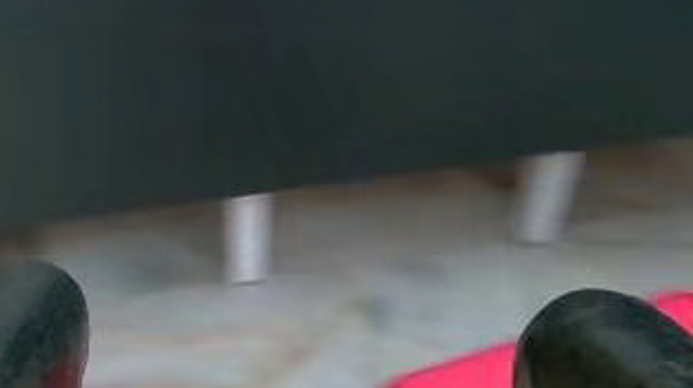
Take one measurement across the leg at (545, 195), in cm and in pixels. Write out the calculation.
True span: about 6.8 cm
Edge pixels: (517, 190), (569, 200)
Span in pixels = sqrt((569 - 517)^2 + (200 - 190)^2) = 53 px
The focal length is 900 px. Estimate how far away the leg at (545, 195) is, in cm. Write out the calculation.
Depth = focal length * true span / span in pixels = 900 * 6.8 / 53 = 115.5 cm
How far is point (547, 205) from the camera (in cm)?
116.6
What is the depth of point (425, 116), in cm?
91.9
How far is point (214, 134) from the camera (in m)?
0.885
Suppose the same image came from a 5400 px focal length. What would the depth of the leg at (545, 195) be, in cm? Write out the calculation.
Depth = focal length * true span / span in pixels = 5400 * 6.8 / 53 = 692.8 cm
